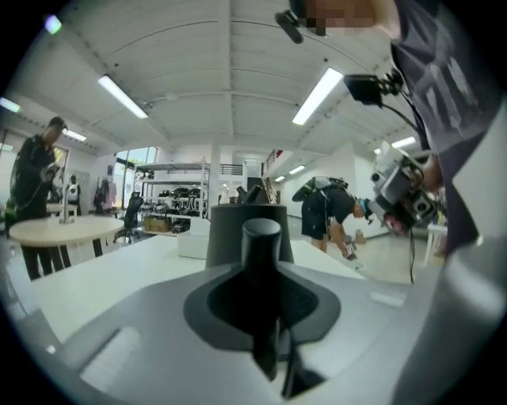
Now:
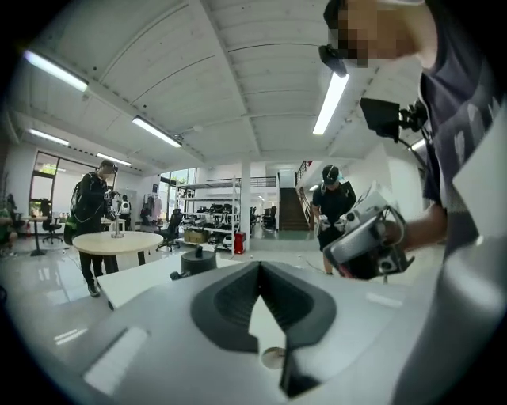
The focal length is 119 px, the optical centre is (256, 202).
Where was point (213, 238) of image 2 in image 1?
[178, 226]
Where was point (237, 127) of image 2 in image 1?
[214, 104]
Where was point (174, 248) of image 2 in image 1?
[133, 239]
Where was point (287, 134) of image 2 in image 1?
[265, 121]
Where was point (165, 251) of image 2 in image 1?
[122, 243]
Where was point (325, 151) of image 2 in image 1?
[296, 143]
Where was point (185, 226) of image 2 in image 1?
[145, 213]
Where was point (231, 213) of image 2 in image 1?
[199, 198]
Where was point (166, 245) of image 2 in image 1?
[124, 236]
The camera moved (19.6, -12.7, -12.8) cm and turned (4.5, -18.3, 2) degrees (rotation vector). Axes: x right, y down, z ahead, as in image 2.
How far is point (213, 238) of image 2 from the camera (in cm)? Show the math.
Same point in image 1: (178, 226)
Lens distortion: too large to triangulate
Depth: about 302.3 cm
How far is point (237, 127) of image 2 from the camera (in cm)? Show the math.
Same point in image 1: (214, 104)
Lens distortion: too large to triangulate
Depth: about 234.7 cm
